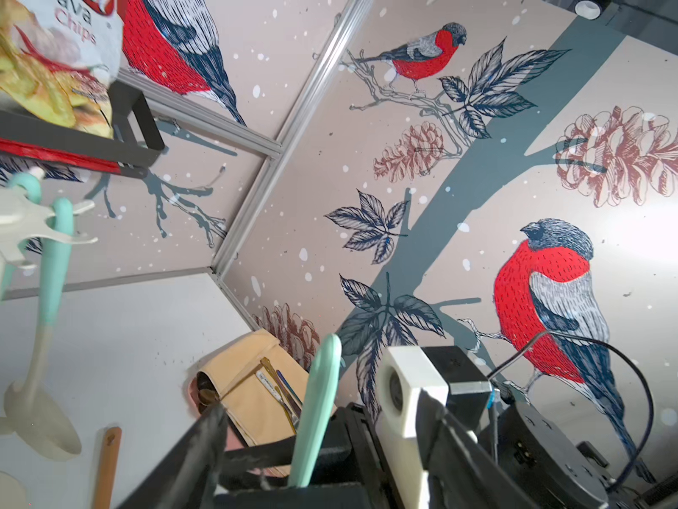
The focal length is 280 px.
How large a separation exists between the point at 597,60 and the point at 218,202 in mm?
880

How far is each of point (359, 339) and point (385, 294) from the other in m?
0.138

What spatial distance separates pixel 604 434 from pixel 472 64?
714mm

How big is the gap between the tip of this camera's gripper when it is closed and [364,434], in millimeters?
119

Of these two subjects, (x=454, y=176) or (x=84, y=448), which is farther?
(x=454, y=176)

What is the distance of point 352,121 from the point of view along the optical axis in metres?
0.728

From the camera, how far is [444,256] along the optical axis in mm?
659

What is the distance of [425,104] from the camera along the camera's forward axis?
65.3cm

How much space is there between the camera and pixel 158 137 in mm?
414

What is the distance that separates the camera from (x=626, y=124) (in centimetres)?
52.0

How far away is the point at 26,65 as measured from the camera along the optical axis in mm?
266

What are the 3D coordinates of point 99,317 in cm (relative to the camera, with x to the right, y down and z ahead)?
(-48.7, 12.0, 55.3)

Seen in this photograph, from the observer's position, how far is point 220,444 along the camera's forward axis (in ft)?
0.292

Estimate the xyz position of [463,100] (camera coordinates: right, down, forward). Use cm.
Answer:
(26.3, -30.9, 62.2)

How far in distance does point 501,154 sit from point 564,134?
10.3 cm

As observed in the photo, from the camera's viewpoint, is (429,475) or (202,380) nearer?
(429,475)

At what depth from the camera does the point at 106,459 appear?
395 millimetres

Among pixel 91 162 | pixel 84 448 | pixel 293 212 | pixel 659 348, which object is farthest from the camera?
pixel 293 212

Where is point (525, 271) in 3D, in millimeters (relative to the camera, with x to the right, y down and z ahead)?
(371, 31, 597)

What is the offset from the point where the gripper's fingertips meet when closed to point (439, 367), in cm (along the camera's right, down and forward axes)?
(5.7, 0.5, 5.5)

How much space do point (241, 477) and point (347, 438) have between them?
0.218ft

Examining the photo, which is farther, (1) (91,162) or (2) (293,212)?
(2) (293,212)

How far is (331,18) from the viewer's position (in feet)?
2.231

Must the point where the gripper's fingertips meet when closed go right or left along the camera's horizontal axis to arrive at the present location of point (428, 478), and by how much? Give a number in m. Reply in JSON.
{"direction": "right", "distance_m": 0.033}

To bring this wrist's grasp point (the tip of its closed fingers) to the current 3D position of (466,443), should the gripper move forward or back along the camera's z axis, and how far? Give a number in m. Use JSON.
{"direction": "back", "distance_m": 0.021}

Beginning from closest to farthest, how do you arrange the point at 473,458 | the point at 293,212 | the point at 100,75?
the point at 473,458 → the point at 100,75 → the point at 293,212

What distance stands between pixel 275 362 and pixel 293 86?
2.213 ft
